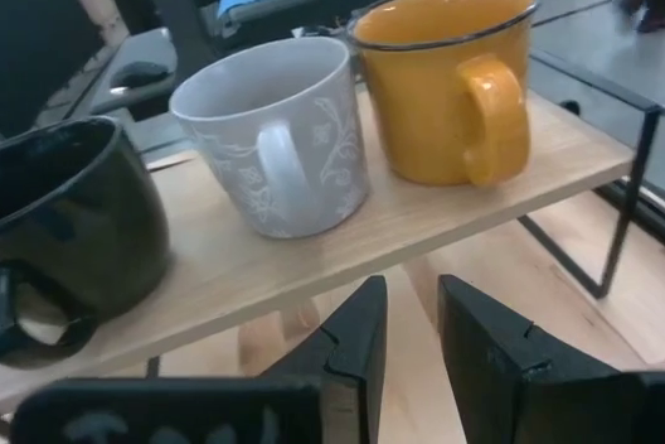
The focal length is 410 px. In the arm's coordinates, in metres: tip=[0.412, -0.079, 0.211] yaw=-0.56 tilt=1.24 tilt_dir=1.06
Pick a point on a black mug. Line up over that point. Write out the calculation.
Black mug: pixel (69, 228)
Where the gripper would land: below the image
Offset right in the image ~ -0.155 m
Offset up in the image ~ 0.070 m
Image right, in the arm's axes = (cos(yaw), sin(yaw)) = (cos(-0.56), sin(-0.56)) = (0.847, -0.531)
Image up, in the arm's axes = (-sin(yaw), cos(yaw)) = (0.531, 0.847)
Move = offset right * image right + offset up * image up = -0.155 * (0.847, -0.531) + 0.070 * (0.531, 0.847) = (-0.094, 0.142) m
Target = tip + move = (0.412, -0.079) + (-0.094, 0.142) = (0.318, 0.063) m
Length of the move = sqrt((-0.094)**2 + 0.142**2) = 0.170 m
Already lined up (within 0.02 m)? 0.170 >= 0.02, so no
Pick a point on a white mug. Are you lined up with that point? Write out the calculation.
White mug: pixel (292, 151)
Where the gripper would land: below the image
Offset right in the image ~ -0.043 m
Offset up in the image ~ 0.079 m
Image right, in the arm's axes = (cos(yaw), sin(yaw)) = (cos(-0.56), sin(-0.56)) = (0.847, -0.531)
Image up, in the arm's axes = (-sin(yaw), cos(yaw)) = (0.531, 0.847)
Move = offset right * image right + offset up * image up = -0.043 * (0.847, -0.531) + 0.079 * (0.531, 0.847) = (0.006, 0.090) m
Target = tip + move = (0.412, -0.079) + (0.006, 0.090) = (0.418, 0.011) m
Length of the move = sqrt(0.006**2 + 0.090**2) = 0.090 m
Lined up (within 0.02 m)? 0.090 >= 0.02, so no
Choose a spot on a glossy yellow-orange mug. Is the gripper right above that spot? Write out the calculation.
Glossy yellow-orange mug: pixel (438, 48)
Where the gripper would land: below the image
Offset right in the image ~ 0.026 m
Offset up in the image ~ 0.131 m
Image right, in the arm's axes = (cos(yaw), sin(yaw)) = (cos(-0.56), sin(-0.56)) = (0.847, -0.531)
Image up, in the arm's axes = (-sin(yaw), cos(yaw)) = (0.531, 0.847)
Move = offset right * image right + offset up * image up = 0.026 * (0.847, -0.531) + 0.131 * (0.531, 0.847) = (0.092, 0.097) m
Target = tip + move = (0.412, -0.079) + (0.092, 0.097) = (0.504, 0.018) m
Length of the move = sqrt(0.092**2 + 0.097**2) = 0.134 m
Lined up (within 0.02 m)? 0.134 >= 0.02, so no
